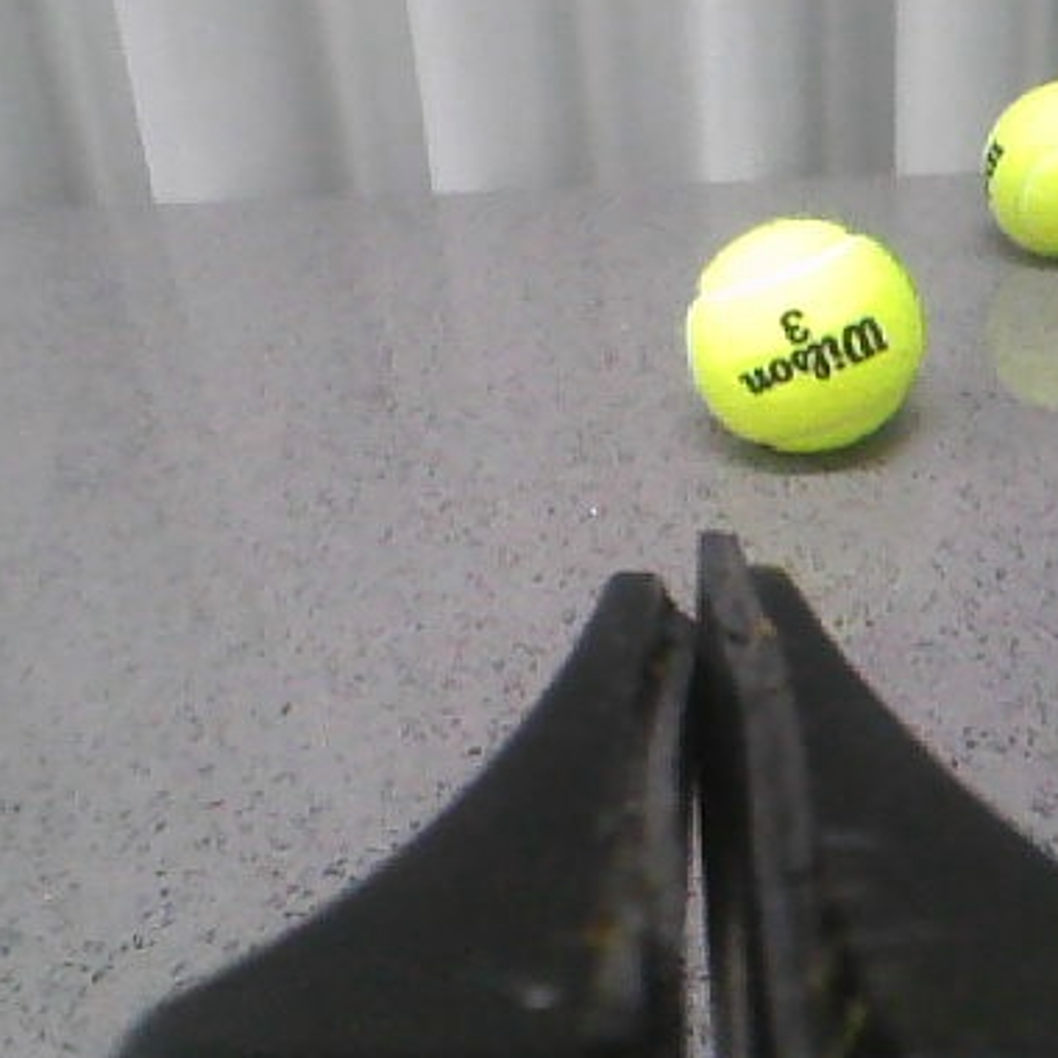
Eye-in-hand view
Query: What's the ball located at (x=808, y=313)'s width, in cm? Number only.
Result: 7
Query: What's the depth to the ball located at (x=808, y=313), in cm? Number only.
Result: 38
